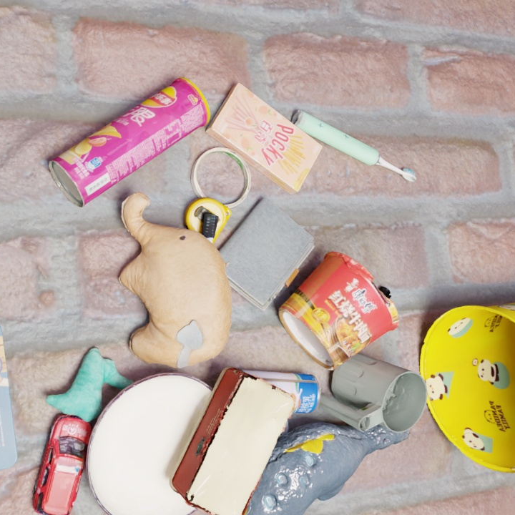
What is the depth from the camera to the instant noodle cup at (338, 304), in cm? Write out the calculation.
Edges: (371, 274), (300, 347)
Actual size parallel to the image plane ~ 13.8 cm
Apparent size = sqrt((371 - 300)**2 + (347 - 274)**2) = 102 px
Focal length ~ 660 px
Distance = focal length * actual size / apparent size = 660 * 13.8 / 102 = 89.3 cm
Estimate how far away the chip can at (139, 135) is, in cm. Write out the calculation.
Edges: (59, 187), (201, 93)
Actual size parallel to the image plane ~ 21.8 cm
Apparent size = sqrt((201 - 59)**2 + (187 - 93)**2) = 170 px
Distance = focal length * actual size / apparent size = 660 * 21.8 / 170 = 84.6 cm
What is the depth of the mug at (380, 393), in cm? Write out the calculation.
Edges: (331, 373), (426, 406)
Actual size parallel to the image plane ~ 13.6 cm
Apparent size = sqrt((426 - 331)**2 + (406 - 373)**2) = 101 px
Distance = focal length * actual size / apparent size = 660 * 13.6 / 101 = 88.9 cm
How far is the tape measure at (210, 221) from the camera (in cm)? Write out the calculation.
Edges: (187, 206), (224, 226)
Actual size parallel to the image plane ~ 5.7 cm
Apparent size = sqrt((224 - 187)**2 + (226 - 206)**2) = 42 px
Distance = focal length * actual size / apparent size = 660 * 5.7 / 42 = 89.6 cm
